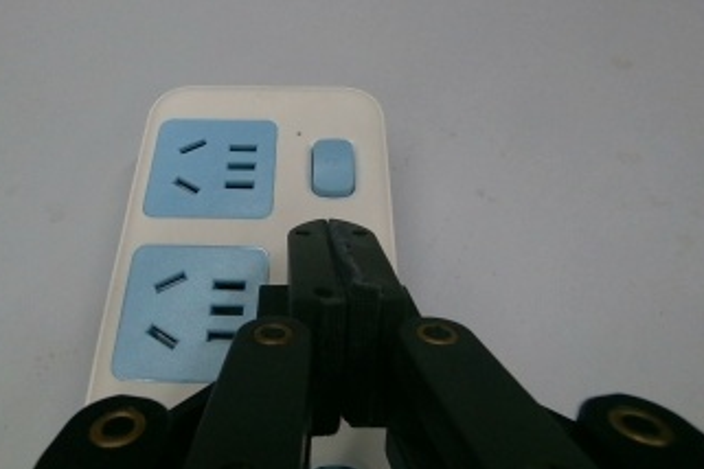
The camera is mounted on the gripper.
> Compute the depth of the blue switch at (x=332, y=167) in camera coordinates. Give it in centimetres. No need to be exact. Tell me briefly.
Looking through the camera, the blue switch at (x=332, y=167) is about 13 centimetres away.
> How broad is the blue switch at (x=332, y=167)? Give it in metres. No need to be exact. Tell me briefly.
The blue switch at (x=332, y=167) is approximately 0.01 metres in width.
